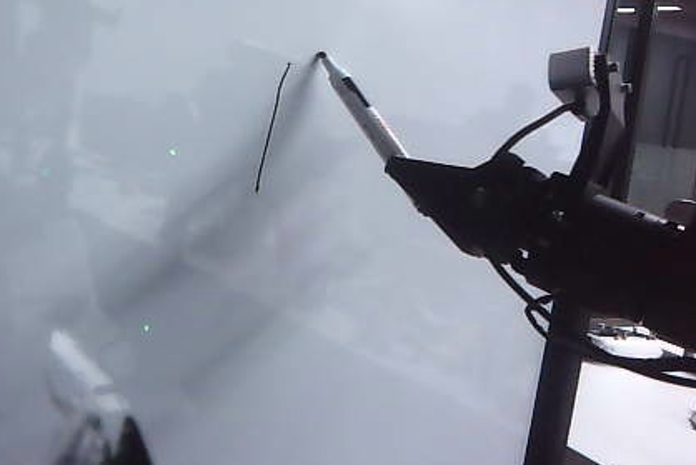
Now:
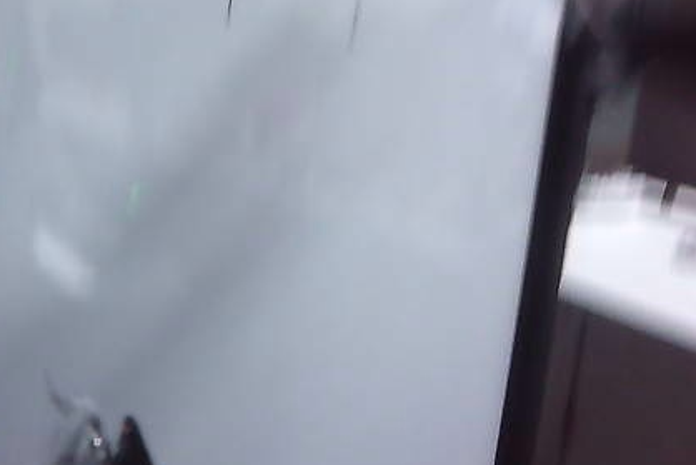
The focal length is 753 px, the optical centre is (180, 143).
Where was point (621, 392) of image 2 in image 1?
out of view
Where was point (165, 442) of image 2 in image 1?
out of view
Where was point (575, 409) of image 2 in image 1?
out of view
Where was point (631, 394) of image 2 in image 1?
out of view
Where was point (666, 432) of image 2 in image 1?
out of view
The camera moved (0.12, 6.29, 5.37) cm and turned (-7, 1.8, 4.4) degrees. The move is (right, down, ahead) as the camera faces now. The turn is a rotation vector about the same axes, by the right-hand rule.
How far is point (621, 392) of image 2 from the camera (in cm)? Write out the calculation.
Same point in image 1: out of view, so can't triangulate
Estimated depth ≈ 152.4 cm
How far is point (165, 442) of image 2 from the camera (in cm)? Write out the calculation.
Same point in image 1: out of view, so can't triangulate
Estimated depth ≈ 51.7 cm
